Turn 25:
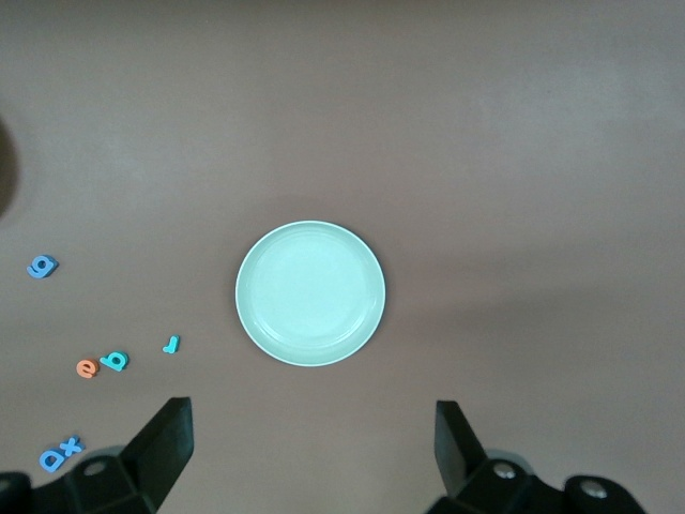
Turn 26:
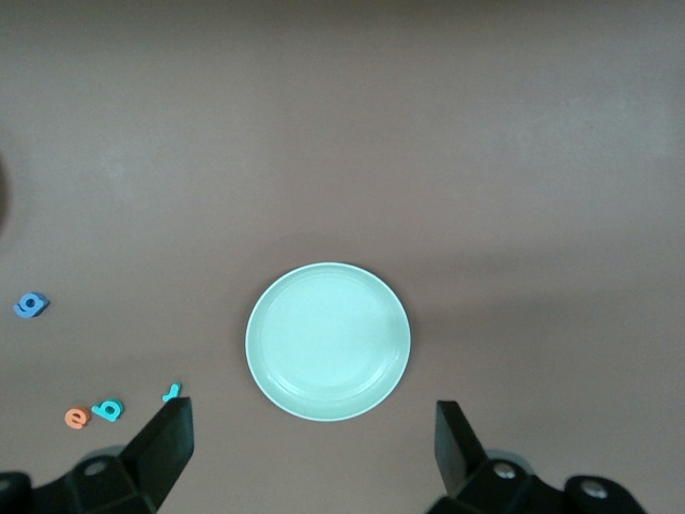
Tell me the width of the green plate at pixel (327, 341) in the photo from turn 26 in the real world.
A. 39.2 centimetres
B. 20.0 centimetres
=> B
